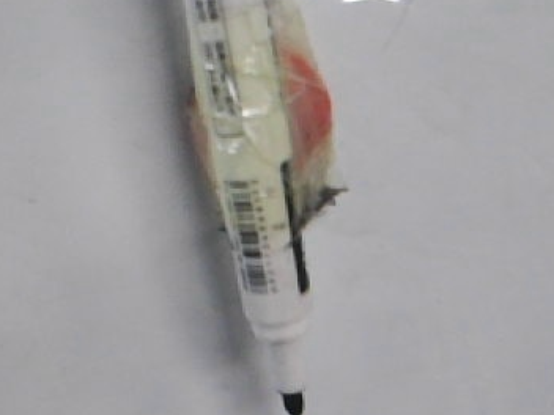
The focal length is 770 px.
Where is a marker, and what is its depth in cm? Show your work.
Pixel: (233, 55)
Edges: (211, 176), (292, 165)
Apparent size = √((292 − 211)² + (176 − 165)²) = 82 px
Real size ≈ 1.6 cm
Distance from the camera = focal length × real size ÷ apparent size = 770 × 1.6 ÷ 82 = 15.0 cm
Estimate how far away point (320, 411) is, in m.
0.194
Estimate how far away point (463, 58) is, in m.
0.171
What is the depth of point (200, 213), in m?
0.172
